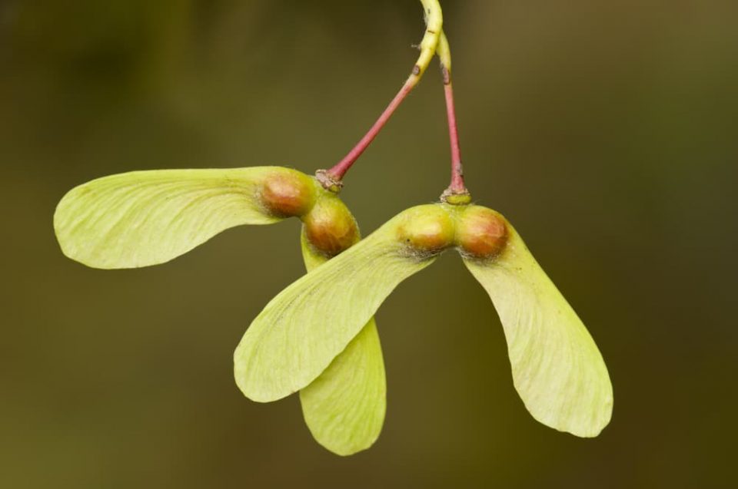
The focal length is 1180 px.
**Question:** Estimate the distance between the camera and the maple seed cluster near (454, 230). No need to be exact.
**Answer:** 15 centimeters

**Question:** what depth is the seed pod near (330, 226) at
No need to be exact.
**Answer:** 15 centimeters

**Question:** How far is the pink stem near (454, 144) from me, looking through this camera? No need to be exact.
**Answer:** 14 centimeters

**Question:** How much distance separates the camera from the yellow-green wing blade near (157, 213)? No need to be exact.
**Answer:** 15 centimeters

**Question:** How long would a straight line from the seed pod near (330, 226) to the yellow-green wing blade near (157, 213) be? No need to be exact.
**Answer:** 2 centimeters

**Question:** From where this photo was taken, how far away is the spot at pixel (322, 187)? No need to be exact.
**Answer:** 15 centimeters

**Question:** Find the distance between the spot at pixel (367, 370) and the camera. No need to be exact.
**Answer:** 15 centimeters

